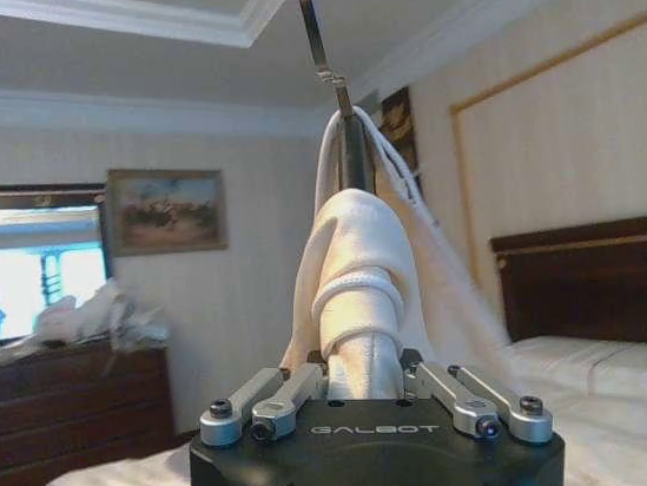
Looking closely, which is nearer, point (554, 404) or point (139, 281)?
point (554, 404)

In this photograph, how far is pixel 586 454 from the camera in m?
1.035

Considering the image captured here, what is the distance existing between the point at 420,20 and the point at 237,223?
194.6cm

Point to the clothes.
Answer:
[357,307]

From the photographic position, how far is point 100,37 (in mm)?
2491

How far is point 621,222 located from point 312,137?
2.698 m

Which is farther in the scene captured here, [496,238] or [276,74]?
[276,74]

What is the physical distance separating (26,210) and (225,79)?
1538mm

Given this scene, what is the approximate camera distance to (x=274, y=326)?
3.732 metres

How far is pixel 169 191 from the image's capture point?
11.298ft

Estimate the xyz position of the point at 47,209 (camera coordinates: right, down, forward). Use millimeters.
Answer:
(-1780, -216, 3033)

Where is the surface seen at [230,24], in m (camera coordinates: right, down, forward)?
(-0.534, -1.257, 2.699)

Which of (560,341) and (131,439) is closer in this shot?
(560,341)

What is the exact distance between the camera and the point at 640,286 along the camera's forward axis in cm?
185.5

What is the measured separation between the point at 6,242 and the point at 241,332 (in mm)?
1650

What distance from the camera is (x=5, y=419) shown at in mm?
2447

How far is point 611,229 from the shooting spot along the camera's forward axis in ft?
6.345

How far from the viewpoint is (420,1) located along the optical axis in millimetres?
2524
